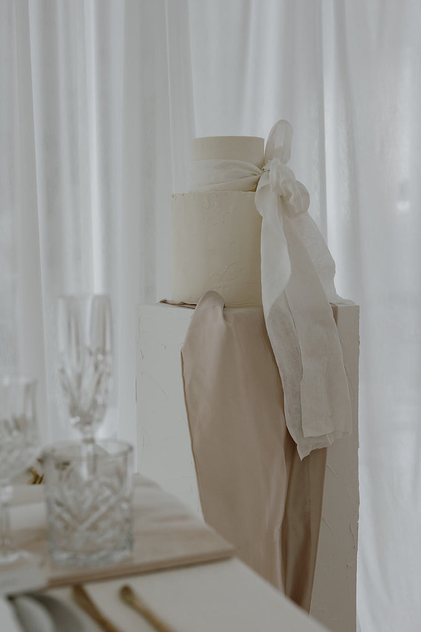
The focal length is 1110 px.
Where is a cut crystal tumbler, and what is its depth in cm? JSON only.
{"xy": [88, 502], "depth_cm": 111.5}
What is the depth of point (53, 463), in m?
1.113
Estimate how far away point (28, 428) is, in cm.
112.6
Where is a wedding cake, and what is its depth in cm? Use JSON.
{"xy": [218, 231], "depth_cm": 182.3}
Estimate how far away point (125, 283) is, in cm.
228.5
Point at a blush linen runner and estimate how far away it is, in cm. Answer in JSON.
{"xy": [250, 449], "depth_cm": 173.8}
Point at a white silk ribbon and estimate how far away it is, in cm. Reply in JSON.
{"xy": [291, 290], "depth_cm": 176.6}
